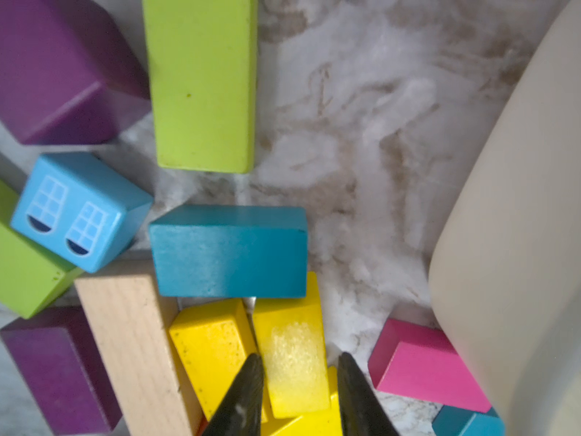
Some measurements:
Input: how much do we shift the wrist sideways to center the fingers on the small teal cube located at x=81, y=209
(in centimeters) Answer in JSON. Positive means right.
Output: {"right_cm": -7.0}
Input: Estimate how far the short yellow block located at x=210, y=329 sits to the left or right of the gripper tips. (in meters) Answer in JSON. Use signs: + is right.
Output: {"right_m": -0.037}
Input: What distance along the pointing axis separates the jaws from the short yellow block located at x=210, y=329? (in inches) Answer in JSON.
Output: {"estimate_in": 0.4}
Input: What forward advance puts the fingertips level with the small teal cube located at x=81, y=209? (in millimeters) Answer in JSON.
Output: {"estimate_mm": 10}
